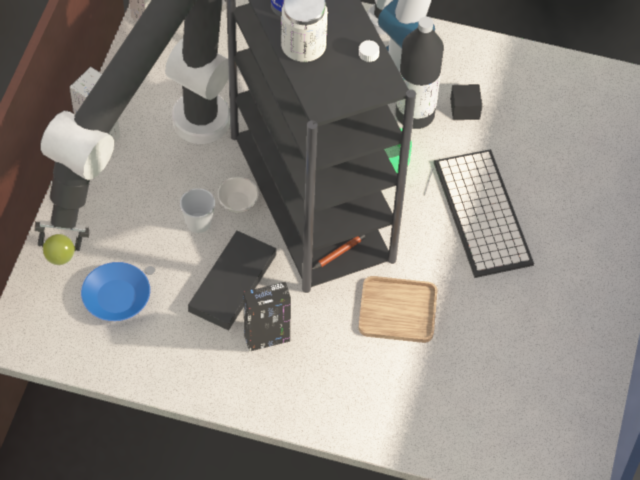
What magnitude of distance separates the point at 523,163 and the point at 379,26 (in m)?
0.432

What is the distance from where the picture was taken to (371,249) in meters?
3.605

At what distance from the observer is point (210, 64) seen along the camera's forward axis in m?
3.574

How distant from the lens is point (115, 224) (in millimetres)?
3636

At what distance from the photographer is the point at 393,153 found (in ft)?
12.312

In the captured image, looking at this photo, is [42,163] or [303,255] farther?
[42,163]

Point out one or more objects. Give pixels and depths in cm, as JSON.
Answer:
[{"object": "plate", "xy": [115, 291], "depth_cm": 354.3}, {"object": "bottle", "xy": [421, 72], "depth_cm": 362.1}]

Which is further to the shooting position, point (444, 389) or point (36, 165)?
point (36, 165)

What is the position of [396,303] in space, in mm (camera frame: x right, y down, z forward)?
(157, 130, 3545)

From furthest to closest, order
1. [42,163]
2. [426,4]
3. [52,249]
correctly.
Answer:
[42,163], [426,4], [52,249]

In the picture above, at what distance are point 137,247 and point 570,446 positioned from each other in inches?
38.61

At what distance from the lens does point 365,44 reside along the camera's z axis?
316.3 centimetres

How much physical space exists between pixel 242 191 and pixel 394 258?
1.194 ft

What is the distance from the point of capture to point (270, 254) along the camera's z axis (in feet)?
11.713

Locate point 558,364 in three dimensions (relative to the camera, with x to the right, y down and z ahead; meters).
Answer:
(0.481, 0.251, 3.481)

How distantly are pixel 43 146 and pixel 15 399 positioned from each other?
1020mm

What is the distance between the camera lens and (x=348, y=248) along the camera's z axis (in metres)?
3.595

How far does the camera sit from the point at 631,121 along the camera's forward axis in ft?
12.519
